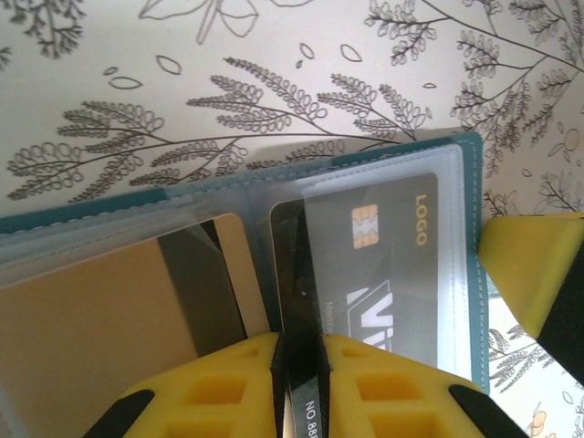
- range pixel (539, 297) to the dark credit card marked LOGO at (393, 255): 4.0cm
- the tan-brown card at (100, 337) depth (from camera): 7.3cm
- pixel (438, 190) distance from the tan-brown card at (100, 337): 9.6cm
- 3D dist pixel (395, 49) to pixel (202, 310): 8.8cm
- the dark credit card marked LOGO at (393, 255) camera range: 10.3cm
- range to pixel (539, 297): 9.6cm
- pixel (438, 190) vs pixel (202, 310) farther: Pixel (438, 190)
